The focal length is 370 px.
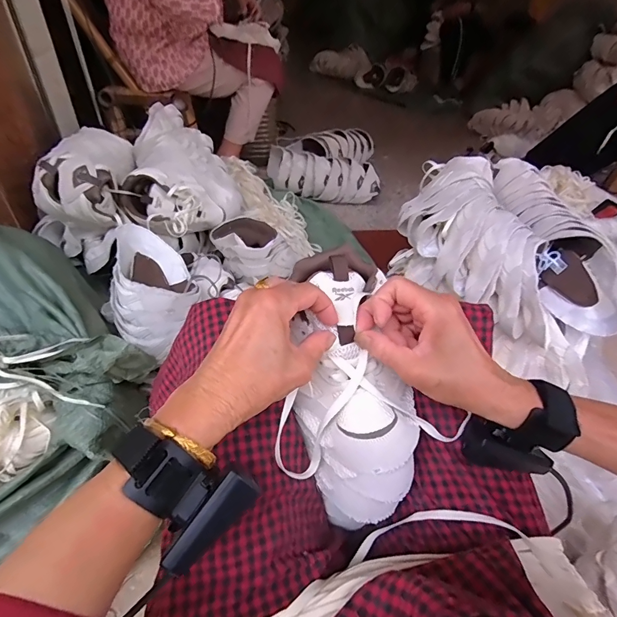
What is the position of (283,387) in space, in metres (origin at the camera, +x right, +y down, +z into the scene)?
(-0.018, 0.056, 0.266)

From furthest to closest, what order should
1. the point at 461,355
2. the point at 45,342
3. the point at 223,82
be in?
the point at 223,82 > the point at 45,342 > the point at 461,355

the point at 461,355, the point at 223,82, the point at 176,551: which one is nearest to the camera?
the point at 176,551

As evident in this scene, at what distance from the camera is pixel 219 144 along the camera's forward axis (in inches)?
51.87

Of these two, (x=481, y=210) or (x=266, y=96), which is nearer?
(x=481, y=210)

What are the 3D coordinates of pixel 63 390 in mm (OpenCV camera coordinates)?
(-347, 117, 528)

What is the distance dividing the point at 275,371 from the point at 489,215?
2.037ft

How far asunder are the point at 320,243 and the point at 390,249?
211 mm

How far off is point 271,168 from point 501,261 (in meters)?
1.018

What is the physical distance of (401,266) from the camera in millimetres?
880

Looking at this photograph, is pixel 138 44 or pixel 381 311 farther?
pixel 138 44

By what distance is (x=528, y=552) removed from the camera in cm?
30.2

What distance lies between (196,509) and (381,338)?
0.185 m

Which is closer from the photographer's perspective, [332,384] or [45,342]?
[332,384]

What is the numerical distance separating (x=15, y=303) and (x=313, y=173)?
0.902 metres

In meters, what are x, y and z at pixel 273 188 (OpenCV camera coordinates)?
(-0.124, -0.423, 1.312)

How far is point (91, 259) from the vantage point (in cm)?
82.6

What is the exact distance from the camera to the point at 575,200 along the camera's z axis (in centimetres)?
123.1

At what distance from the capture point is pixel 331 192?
49.64 inches

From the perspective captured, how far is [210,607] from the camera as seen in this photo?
0.277 m

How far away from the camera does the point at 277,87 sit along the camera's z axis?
129.2 centimetres

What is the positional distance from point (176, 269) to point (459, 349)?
2.036ft

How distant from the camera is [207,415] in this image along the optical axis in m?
0.239
